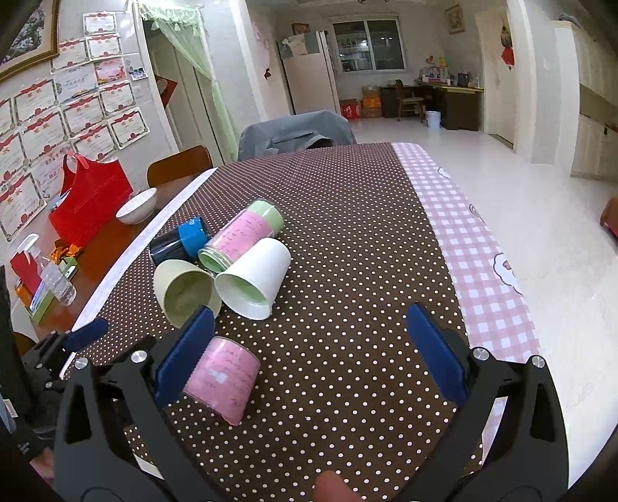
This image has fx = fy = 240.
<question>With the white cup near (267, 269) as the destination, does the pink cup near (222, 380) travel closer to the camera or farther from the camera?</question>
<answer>farther</answer>
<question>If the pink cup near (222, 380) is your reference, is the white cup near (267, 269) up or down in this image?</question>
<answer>up</answer>
